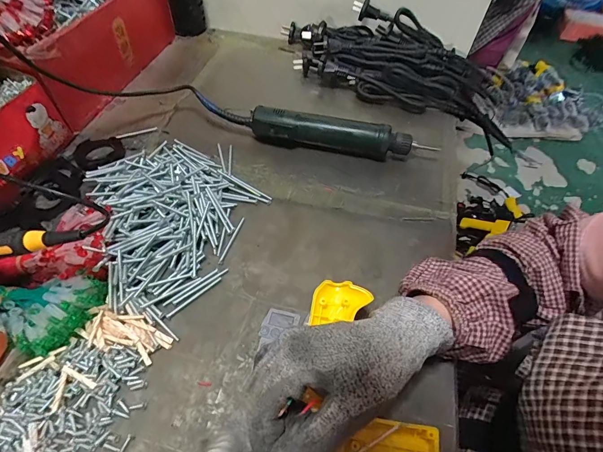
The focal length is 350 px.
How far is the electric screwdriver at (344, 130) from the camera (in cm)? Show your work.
Edge pixels: (251, 114), (437, 150)
Actual span parallel to the image plane ≈ 25.8 cm
Span in pixels = √((437 - 251)² + (150 - 114)²) = 189 px
Depth = focal length × actual span / span in pixels = 350 × 25.8 / 189 = 47.8 cm
